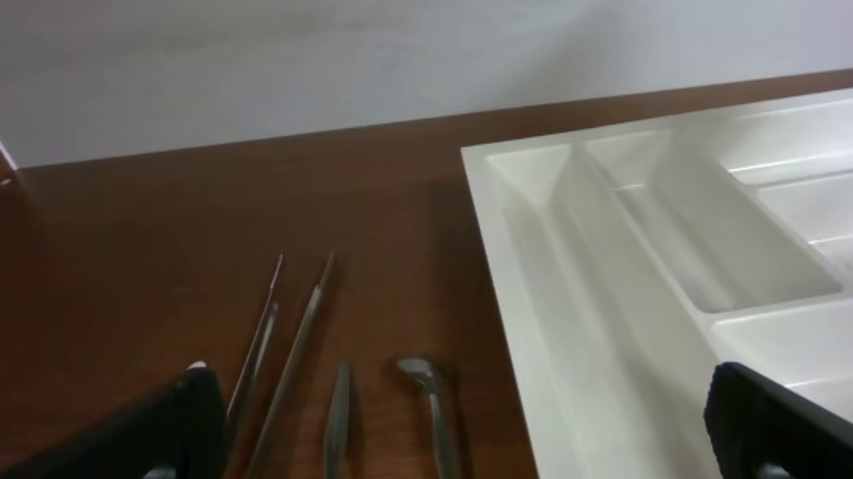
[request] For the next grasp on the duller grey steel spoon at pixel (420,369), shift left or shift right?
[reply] left
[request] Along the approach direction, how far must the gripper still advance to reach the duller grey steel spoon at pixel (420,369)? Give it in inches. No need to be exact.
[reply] 6
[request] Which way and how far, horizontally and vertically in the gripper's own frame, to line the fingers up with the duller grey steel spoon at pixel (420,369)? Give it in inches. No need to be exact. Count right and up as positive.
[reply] [-1, -6]
